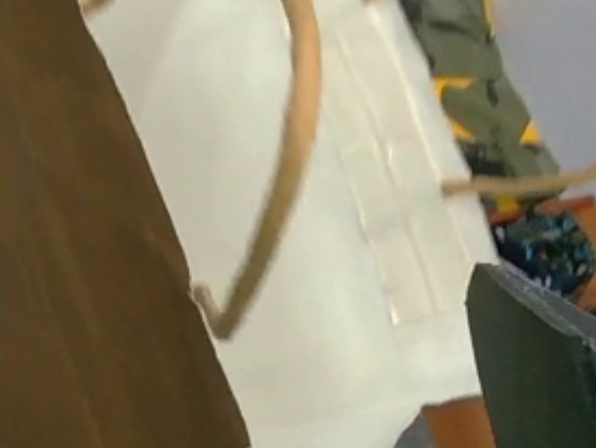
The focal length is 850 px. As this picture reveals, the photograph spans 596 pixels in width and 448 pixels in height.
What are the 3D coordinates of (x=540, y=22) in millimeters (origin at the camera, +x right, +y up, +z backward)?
(232, 194, -823)

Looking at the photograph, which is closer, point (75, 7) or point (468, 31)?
point (75, 7)

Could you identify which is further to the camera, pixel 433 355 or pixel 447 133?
pixel 447 133

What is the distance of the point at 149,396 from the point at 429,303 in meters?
0.096

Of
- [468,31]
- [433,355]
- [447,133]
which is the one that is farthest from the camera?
[468,31]

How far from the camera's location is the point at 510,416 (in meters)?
0.135

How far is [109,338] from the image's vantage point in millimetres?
232

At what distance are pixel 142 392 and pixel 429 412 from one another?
0.432 m

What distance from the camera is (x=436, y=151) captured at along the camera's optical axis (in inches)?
11.16

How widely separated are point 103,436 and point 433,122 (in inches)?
5.71

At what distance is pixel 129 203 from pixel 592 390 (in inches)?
5.20

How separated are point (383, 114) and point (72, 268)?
11.6cm

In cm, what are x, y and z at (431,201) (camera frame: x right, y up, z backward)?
(4.3, 0.8, -28.1)

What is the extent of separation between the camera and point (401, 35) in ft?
0.962

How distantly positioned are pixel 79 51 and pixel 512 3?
704 millimetres

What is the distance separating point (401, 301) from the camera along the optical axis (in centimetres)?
27.3

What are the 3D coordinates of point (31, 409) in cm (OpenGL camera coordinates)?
(-8.7, -6.1, -27.6)

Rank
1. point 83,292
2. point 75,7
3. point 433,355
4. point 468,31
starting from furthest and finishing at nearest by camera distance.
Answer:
1. point 468,31
2. point 433,355
3. point 83,292
4. point 75,7

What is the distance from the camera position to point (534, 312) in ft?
0.409

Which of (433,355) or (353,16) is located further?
(353,16)

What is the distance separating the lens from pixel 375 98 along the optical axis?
28.9cm

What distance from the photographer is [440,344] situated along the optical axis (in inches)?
10.54

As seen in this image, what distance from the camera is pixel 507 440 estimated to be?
0.448 ft
